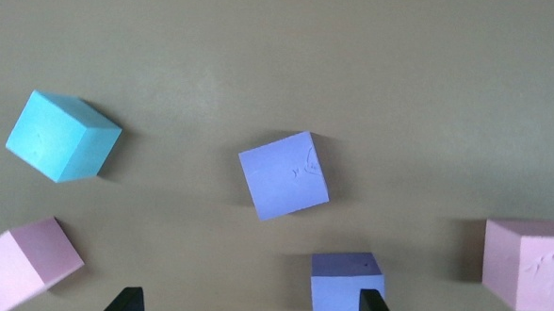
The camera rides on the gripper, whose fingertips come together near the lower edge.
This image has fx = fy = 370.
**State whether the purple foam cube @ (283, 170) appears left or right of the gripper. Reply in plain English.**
The purple foam cube @ (283, 170)? right.

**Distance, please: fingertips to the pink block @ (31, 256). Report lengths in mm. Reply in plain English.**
That's about 284 millimeters.

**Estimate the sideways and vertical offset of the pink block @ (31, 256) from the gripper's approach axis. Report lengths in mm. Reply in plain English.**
Move the gripper 220 millimeters left and 34 millimeters down.

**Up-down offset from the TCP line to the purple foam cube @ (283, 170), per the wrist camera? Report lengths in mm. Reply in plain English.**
I'd say 52 millimeters up.

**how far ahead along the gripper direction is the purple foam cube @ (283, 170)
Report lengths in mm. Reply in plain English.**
140 millimeters along the approach axis.

